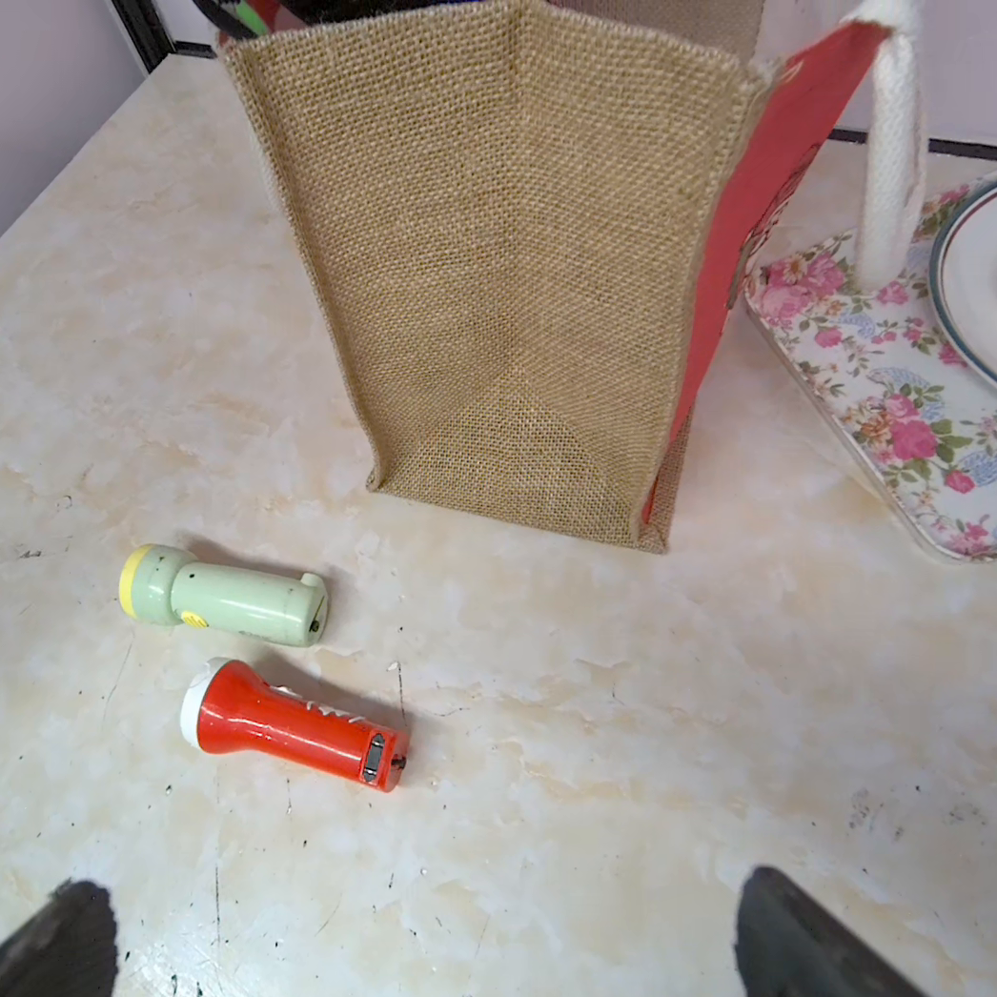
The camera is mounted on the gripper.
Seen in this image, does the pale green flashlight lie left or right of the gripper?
Left
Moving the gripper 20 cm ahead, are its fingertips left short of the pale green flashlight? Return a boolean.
True
